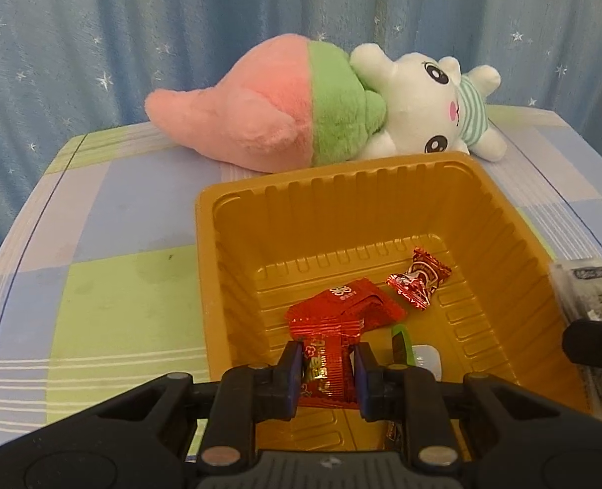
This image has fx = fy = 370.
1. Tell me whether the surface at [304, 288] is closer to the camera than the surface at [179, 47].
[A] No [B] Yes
B
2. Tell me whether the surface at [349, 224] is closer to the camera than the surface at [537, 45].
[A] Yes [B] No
A
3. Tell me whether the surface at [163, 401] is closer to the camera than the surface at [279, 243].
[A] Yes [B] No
A
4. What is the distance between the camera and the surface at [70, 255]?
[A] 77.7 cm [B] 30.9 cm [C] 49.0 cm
B
